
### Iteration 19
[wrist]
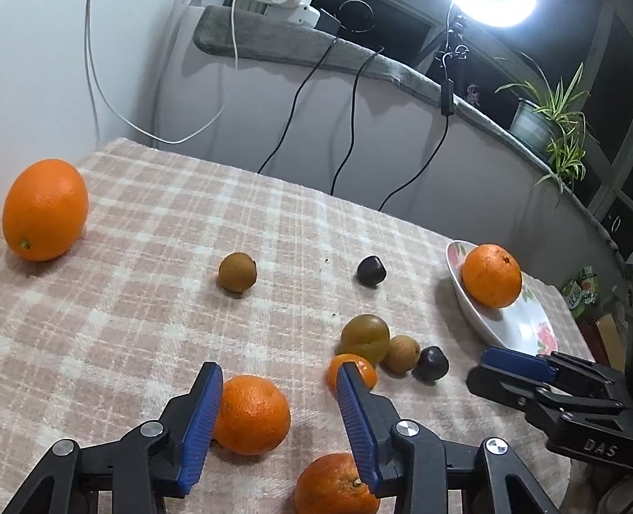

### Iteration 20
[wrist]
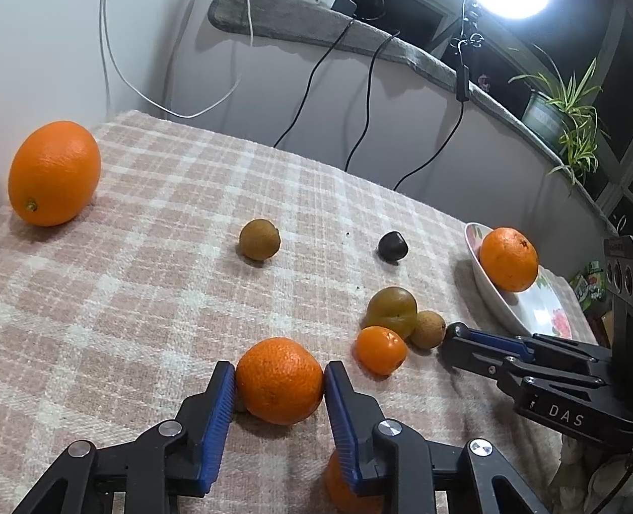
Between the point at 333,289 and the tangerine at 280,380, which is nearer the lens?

tangerine at 280,380

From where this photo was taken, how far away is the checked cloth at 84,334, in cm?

10.8

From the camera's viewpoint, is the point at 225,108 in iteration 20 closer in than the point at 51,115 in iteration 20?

no

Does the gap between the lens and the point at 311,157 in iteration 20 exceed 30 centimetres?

yes

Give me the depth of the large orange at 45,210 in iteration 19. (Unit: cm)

12.9

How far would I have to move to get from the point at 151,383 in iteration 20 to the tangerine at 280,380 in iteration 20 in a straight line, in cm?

5.7

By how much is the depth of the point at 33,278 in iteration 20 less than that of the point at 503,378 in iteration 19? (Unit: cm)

3.1

